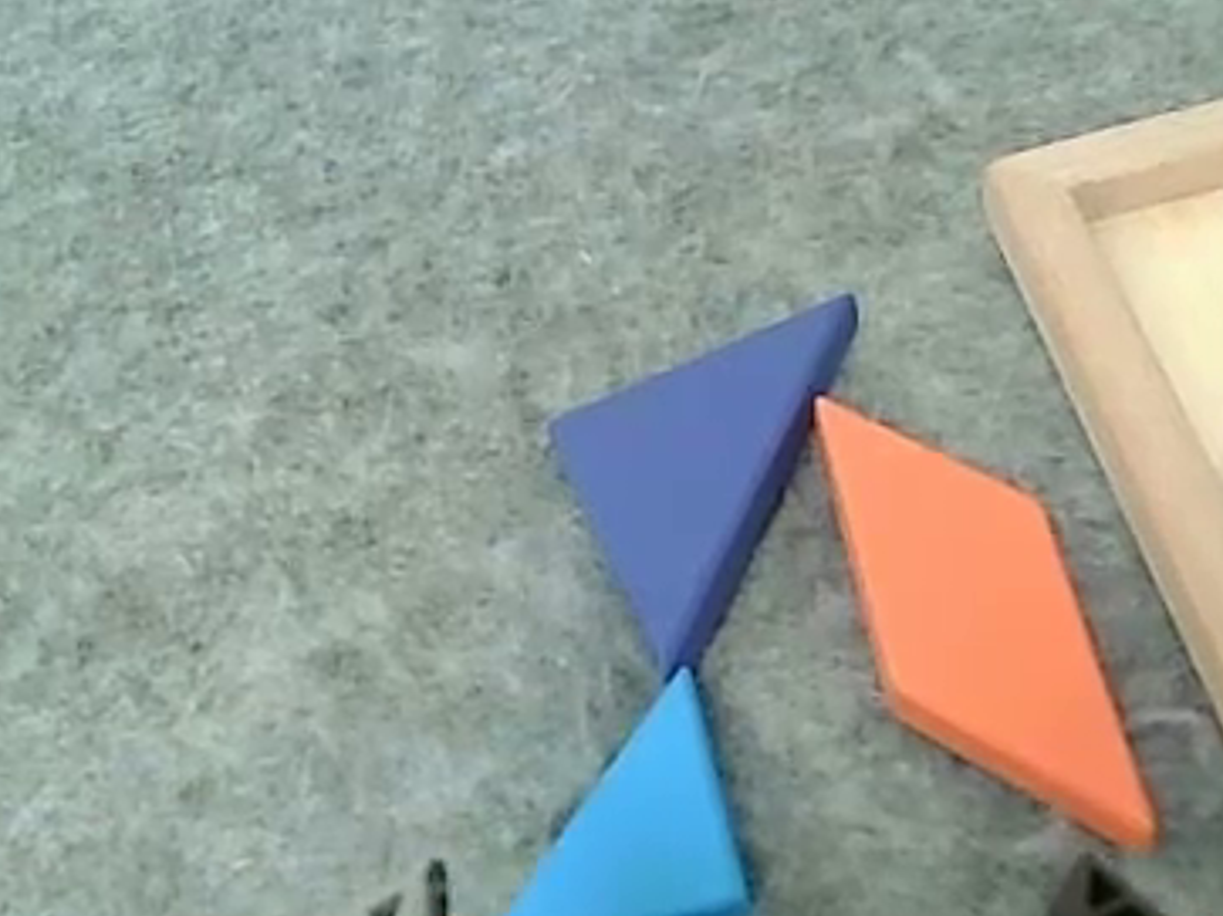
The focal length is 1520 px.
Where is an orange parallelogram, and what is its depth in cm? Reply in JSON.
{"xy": [988, 616], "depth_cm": 19.1}
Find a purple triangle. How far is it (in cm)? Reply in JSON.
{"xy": [704, 458], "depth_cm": 21.1}
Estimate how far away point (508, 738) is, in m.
0.201
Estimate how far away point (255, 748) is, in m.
0.207
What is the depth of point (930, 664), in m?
0.188
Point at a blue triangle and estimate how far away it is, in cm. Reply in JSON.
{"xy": [640, 863], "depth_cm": 18.0}
